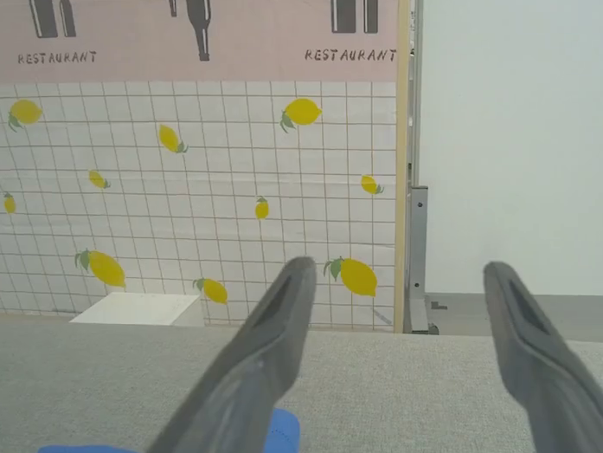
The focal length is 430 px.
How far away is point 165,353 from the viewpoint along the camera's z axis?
0.44 m

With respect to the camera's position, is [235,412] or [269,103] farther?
[269,103]

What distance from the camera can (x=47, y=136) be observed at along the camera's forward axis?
102.2 centimetres

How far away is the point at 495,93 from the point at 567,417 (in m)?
1.01

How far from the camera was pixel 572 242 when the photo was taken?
0.98 metres

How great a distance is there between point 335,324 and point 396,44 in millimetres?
614

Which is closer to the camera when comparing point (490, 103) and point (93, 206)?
point (490, 103)

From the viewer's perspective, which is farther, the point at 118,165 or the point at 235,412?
the point at 118,165

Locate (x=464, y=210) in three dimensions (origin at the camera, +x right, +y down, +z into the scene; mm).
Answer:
(406, -40, 1023)

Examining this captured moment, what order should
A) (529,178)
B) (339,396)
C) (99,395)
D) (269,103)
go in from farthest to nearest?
(529,178) → (269,103) → (99,395) → (339,396)

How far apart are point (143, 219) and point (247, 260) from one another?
0.817 ft

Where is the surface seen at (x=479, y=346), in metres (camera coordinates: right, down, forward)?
(0.179, 0.122, 0.408)

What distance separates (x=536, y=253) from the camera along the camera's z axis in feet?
3.31

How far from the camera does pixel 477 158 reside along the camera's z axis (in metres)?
0.98

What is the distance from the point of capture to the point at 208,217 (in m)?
0.99

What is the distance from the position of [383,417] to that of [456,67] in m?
0.85

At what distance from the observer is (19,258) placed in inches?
45.39

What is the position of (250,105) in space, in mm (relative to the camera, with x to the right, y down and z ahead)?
(-98, -243, 893)

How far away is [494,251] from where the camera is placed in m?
1.03

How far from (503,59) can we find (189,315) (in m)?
0.92

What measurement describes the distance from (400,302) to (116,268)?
26.37 inches

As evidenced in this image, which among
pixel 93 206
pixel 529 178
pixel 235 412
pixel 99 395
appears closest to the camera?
pixel 235 412

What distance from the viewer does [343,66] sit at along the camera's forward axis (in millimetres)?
826
